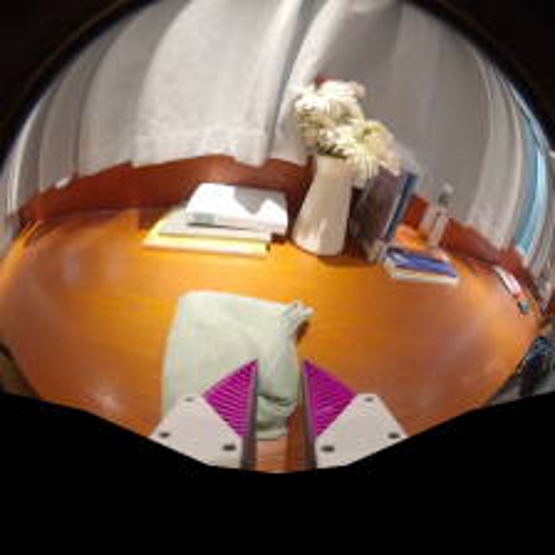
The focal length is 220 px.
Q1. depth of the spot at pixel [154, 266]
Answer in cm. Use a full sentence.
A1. The z-distance from the camera to the spot at pixel [154, 266] is 37.6 cm.

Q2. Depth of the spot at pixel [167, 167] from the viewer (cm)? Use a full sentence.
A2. From where the picture was taken, the spot at pixel [167, 167] is about 48.7 cm away.

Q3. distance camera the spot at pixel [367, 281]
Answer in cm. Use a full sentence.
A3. Measured from the camera, the spot at pixel [367, 281] is 44.0 cm away.

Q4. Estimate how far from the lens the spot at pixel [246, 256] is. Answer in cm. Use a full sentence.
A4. The spot at pixel [246, 256] lies at roughly 43.8 cm from the camera.

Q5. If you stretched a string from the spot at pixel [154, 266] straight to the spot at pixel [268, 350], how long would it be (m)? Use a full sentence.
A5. The spot at pixel [154, 266] and the spot at pixel [268, 350] sit about 0.281 m from each other.

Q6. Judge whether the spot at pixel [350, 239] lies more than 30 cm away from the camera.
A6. yes

